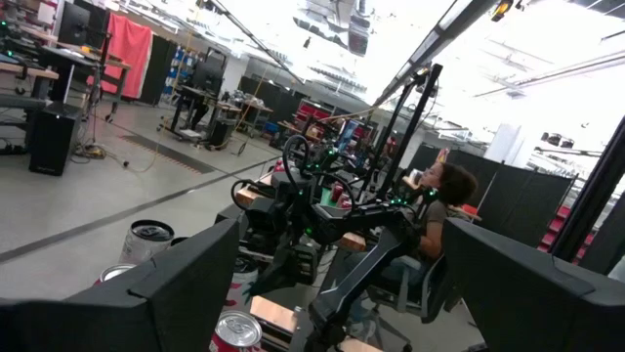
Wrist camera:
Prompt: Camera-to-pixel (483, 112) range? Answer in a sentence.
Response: The estimated depth of pixel (483, 112) from the camera is 16.1 ft.

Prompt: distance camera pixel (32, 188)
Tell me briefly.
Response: The distance from the camera to pixel (32, 188) is 8.3 ft.

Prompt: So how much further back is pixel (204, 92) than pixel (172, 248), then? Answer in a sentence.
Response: Along the depth axis, pixel (204, 92) lies beyond pixel (172, 248) by 17.4 ft.

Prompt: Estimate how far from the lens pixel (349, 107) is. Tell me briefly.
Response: The distance between the lens and pixel (349, 107) is 18.1 ft.

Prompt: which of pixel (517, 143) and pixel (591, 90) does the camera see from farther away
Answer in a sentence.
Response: Seen from the camera, of pixel (517, 143) and pixel (591, 90) the further one is pixel (517, 143).

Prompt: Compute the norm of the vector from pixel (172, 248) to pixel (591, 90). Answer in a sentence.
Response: In the real scene, pixel (172, 248) and pixel (591, 90) are separated by 15.7 ft, point to point.

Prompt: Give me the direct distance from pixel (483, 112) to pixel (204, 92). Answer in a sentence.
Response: The vector from pixel (483, 112) to pixel (204, 92) has a length of 15.0 ft.

